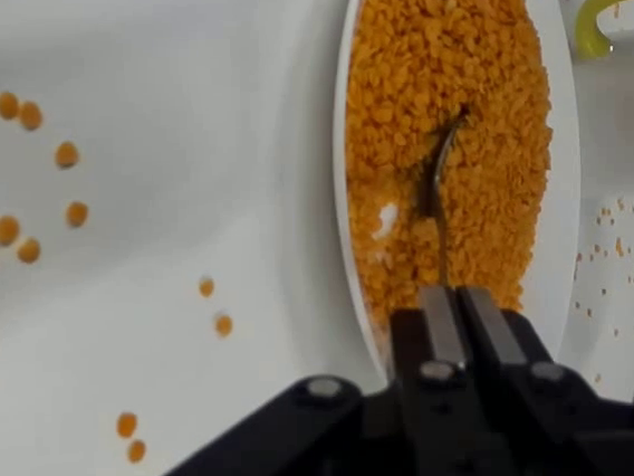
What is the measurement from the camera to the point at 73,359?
0.447 ft

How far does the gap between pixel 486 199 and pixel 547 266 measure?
80 mm

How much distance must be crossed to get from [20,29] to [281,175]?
7.5 centimetres

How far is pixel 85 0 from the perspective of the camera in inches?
5.45

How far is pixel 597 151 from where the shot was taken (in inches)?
13.89

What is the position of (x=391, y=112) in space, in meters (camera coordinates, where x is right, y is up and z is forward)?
(0.021, 0.035, 0.213)

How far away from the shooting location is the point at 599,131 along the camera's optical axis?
348 mm

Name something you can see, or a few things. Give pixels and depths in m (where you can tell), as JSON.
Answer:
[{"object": "shallow white dish", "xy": [555, 217]}, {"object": "thin metal spoon", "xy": [442, 228], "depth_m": 0.231}]

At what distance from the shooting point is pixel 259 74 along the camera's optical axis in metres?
0.179

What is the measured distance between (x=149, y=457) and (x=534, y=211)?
7.07 inches

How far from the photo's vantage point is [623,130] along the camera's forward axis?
34.2 centimetres

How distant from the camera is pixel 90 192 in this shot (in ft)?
0.457

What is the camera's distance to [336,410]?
0.383ft

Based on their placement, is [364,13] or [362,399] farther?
[364,13]

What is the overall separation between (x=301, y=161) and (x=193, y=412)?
0.225 feet

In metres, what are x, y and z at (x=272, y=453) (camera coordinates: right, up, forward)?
(-0.006, -0.030, 0.105)

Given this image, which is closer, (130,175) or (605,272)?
(130,175)

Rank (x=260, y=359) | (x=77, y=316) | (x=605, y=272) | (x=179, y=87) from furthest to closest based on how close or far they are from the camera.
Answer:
(x=605, y=272) → (x=260, y=359) → (x=179, y=87) → (x=77, y=316)
